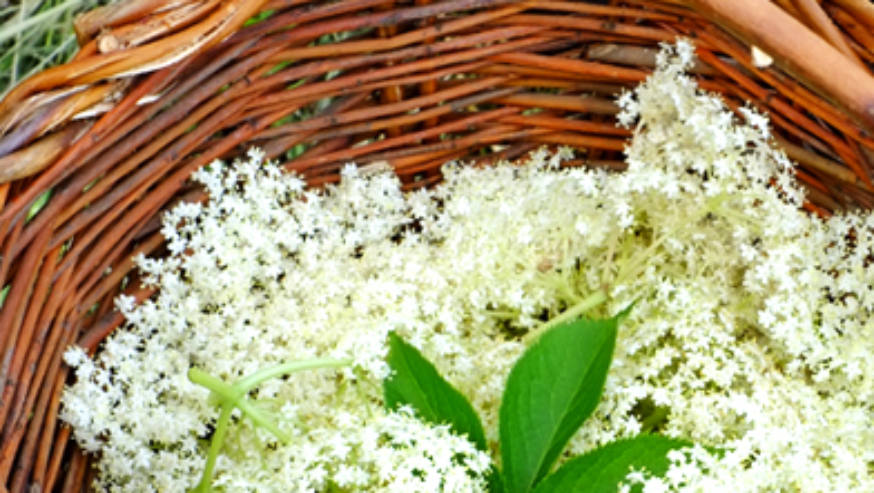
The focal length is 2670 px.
The picture puts the green leaves sprig at column 538, row 429 at a depth of 77.1 cm.
